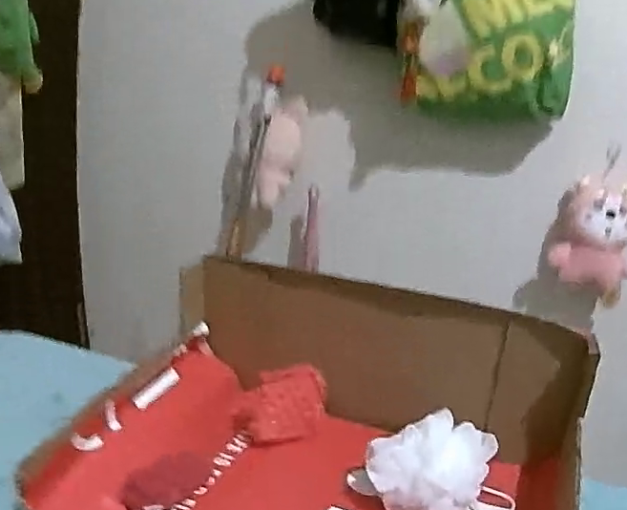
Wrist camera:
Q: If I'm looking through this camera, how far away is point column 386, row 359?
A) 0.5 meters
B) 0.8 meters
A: A
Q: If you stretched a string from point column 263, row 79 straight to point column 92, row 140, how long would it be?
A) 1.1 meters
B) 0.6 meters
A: B
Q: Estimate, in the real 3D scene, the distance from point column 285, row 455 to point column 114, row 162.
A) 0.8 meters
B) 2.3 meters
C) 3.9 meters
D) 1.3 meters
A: D
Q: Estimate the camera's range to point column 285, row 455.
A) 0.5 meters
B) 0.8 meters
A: A
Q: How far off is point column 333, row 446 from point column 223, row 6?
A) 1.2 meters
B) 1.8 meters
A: A
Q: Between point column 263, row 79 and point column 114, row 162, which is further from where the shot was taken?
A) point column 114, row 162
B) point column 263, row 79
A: A
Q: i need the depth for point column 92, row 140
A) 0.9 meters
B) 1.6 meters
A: B
